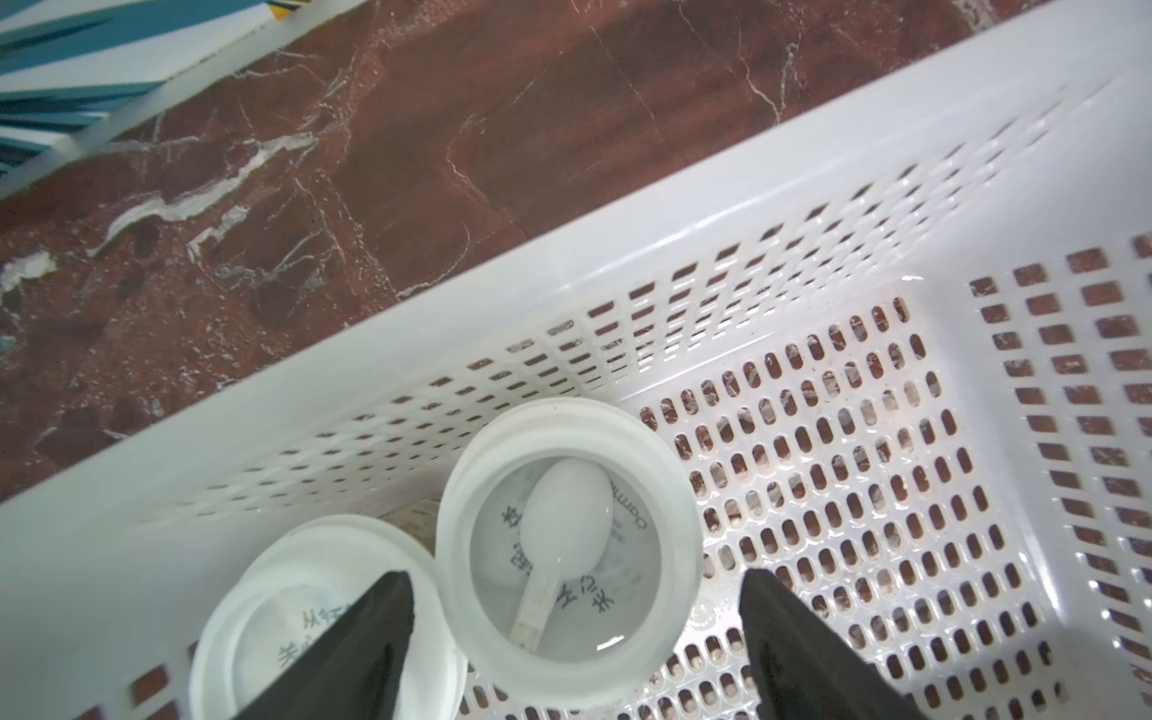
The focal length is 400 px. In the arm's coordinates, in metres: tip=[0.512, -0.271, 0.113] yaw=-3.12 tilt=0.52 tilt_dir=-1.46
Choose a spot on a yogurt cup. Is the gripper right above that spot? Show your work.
Yogurt cup: at (490, 562)
Where the gripper would land: (577, 569)
Gap right in the image ≈ -0.023 m
Gap up in the image ≈ 0.001 m
Image right, in the arm's axes = (cos(yaw), sin(yaw)) = (cos(-3.12), sin(-3.12)) = (-1.000, -0.022)
Image up, in the arm's axes = (-sin(yaw), cos(yaw)) = (0.022, -1.000)
Move = gap right · image right + gap up · image up = -0.023 · (-1.000, -0.022) + 0.001 · (0.022, -1.000) = (0.023, 0.000) m
New position = tip + move = (0.512, -0.271) + (0.023, 0.000) = (0.535, -0.271) m
Length of the move = √(0.023² + 0.000²) = 0.023 m
Lined up (within 0.02 m)? 0.023 ≥ 0.02, so no
